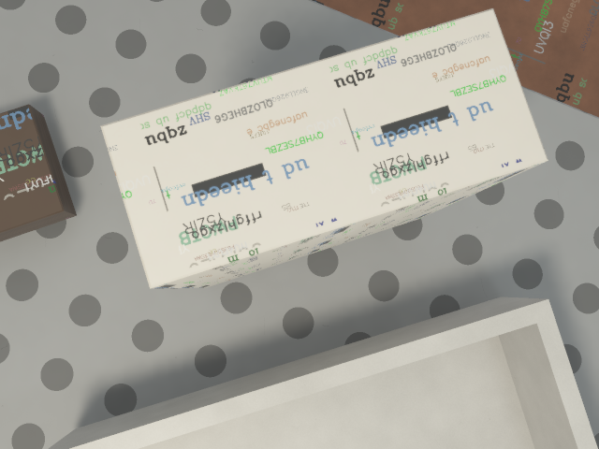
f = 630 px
The camera is separated from the box at pixel (x=322, y=152) by 23.0cm.
The actual distance between the spot at (x=183, y=50) and the box at pixel (x=322, y=152) is close to 25.0cm.
The straight-line distance between the spot at (x=128, y=385) and the spot at (x=294, y=238) is 24.5cm.
The vector from the spot at (x=278, y=446) to the spot at (x=50, y=427) has a length of 15.0cm.
The camera sees the spot at (x=560, y=314) at a depth of 43.7cm.
The spot at (x=183, y=50) sits 44.3cm from the camera.
Looking at the spot at (x=50, y=427) and the spot at (x=294, y=238), the one further back is the spot at (x=50, y=427).
